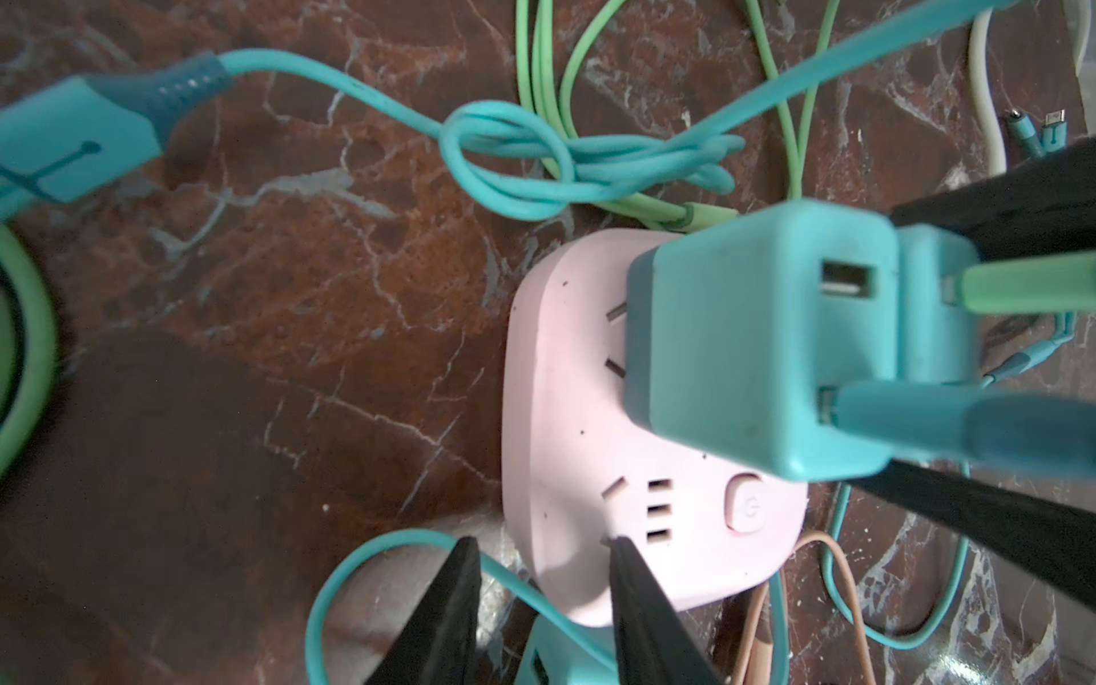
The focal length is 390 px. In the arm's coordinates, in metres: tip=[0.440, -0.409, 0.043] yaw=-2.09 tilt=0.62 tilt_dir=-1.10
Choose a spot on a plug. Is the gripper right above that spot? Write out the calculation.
Plug: at (937, 309)
Where the gripper would land: (542, 562)
Error right in the picture ≈ 0.052 m
Error up in the picture ≈ 0.055 m
Picture right, in the arm's axes = (cos(yaw), sin(yaw)) = (cos(-2.09), sin(-2.09)) = (-0.496, -0.868)
Picture up, in the arm's axes = (-sin(yaw), cos(yaw)) = (0.868, -0.496)
Move = error right × picture right + error up × picture up = 0.052 × (-0.496, -0.868) + 0.055 × (0.868, -0.496) = (0.022, -0.072) m
Target = tip + move = (0.440, -0.409) + (0.022, -0.072) = (0.462, -0.481) m
Distance to move = √(0.022² + (-0.072)²) = 0.075 m
Lined up (within 0.02 m)? 0.075 ≥ 0.02, so no
